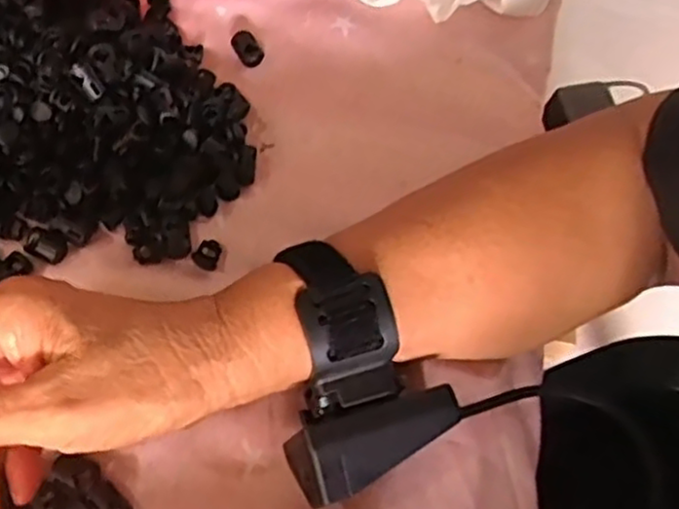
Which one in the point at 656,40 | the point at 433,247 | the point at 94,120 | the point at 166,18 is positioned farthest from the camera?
the point at 656,40

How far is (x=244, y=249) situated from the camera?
35.6 cm

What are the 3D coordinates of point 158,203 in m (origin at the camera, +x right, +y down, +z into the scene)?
(-0.091, -0.026, 0.348)

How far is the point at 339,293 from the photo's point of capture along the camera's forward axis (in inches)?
11.01

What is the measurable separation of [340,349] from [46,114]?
7.20 inches

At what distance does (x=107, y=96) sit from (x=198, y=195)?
0.067 m

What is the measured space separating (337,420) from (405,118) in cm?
18.0

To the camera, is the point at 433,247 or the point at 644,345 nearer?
the point at 433,247

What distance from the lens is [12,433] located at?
23.4 cm

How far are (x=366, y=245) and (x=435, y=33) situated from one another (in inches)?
7.25

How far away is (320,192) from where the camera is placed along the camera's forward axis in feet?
1.221

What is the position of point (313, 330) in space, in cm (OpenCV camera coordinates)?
(-1.1, 2.9, 27.9)

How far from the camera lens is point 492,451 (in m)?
0.340

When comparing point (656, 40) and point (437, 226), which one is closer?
point (437, 226)

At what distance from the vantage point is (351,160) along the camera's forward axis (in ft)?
1.245

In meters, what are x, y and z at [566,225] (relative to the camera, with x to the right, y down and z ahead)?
(0.092, -0.013, 0.316)

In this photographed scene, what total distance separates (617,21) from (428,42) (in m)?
0.854

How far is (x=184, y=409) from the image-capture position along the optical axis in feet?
0.838

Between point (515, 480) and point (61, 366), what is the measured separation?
211 mm

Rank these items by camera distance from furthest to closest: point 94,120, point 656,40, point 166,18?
point 656,40, point 166,18, point 94,120

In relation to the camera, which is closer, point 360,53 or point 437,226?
point 437,226

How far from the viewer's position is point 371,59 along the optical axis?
1.334 feet

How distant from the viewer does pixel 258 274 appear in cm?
29.3
